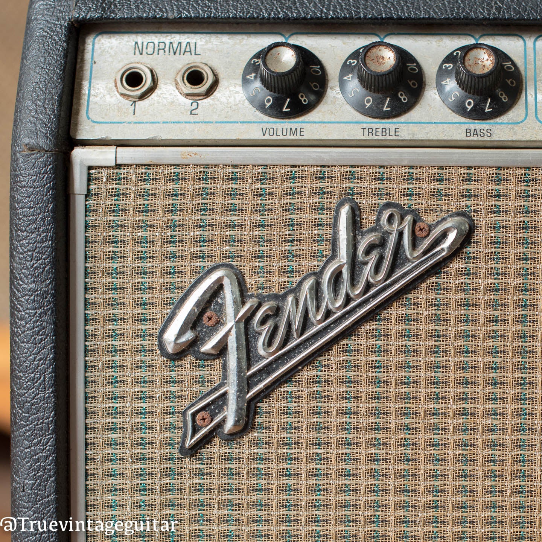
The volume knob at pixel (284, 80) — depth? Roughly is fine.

31 cm.

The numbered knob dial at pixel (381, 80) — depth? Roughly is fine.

31 cm.

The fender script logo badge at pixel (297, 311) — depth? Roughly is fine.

31 cm.

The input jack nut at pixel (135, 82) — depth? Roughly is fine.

32 cm.

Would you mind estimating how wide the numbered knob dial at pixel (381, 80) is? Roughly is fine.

3 cm.

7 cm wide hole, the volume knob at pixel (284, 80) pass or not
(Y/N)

Y.

